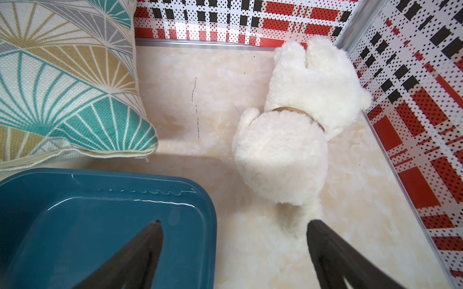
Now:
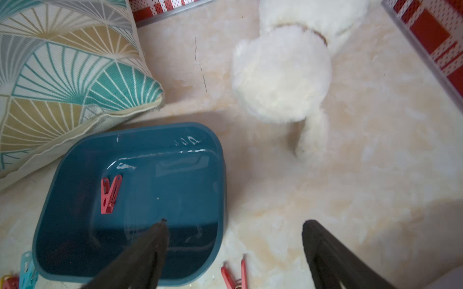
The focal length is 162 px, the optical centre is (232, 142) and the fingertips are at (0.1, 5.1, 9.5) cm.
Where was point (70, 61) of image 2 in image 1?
[47, 84]
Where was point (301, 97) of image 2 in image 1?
[303, 187]
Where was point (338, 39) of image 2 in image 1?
[333, 131]
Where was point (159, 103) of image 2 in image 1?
[149, 152]
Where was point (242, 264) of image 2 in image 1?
out of view
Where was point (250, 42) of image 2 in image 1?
[260, 114]
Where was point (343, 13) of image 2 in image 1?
[341, 114]
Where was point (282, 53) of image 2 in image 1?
[292, 140]
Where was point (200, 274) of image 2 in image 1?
out of view
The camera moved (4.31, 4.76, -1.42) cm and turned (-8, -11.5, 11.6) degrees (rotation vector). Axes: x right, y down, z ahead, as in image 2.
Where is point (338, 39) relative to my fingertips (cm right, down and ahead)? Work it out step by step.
Same point in image 1: (333, 131)
Lens distortion: small
Without the rotation = (333, 131) rotated by (8, 11.5, -11.6) degrees = (382, 76)
Disparity in x = 382 - 338 = 44 px
Pixels from centre = 382 - 232 = 150 px
Depth = (focal length · move right - pixels from centre · move ahead) / disparity = (162 · 4.31 - 150 · (-1.42)) / 44 = (698.22 - (-213)) / 44 = 911.22 / 44 = 20.7 cm
Right of the camera ≈ 13.5 cm
Down from the camera ≈ -12.3 cm
Offset = (right, down, depth) - fingertips = (13.5, -12.3, 20.7) - (0.1, 5.1, 9.5) = (13.4, -17.4, 11.2) cm
If I closed now, would that point be between the fingertips? no
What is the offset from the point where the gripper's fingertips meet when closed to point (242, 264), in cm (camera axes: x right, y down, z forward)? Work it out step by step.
Same point in image 1: out of view, so can't triangulate
Depth ≈ 20.3 cm
Right of the camera ≈ 1.2 cm
Down from the camera ≈ 14.4 cm
Offset = (right, down, depth) - fingertips = (1.2, 14.4, 20.3) - (0.1, 5.1, 9.5) = (1.1, 9.3, 10.8) cm
If I closed now, would that point be between the fingertips? no
